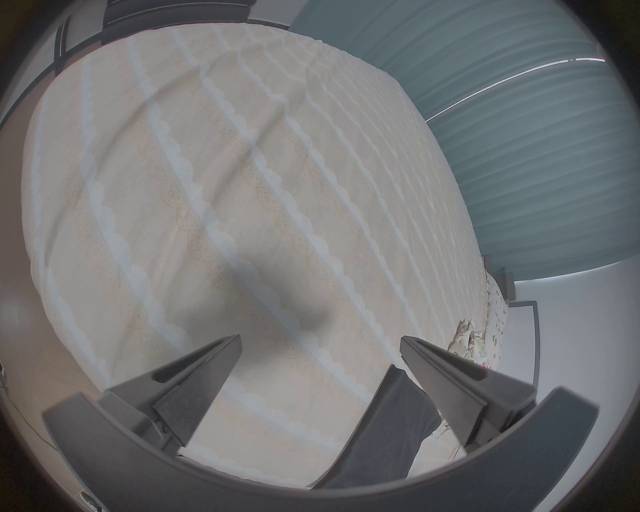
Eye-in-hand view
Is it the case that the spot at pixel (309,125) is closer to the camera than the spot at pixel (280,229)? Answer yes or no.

no

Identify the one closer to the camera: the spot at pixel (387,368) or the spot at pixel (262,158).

spot at pixel (262,158)

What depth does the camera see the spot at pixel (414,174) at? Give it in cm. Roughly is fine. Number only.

38

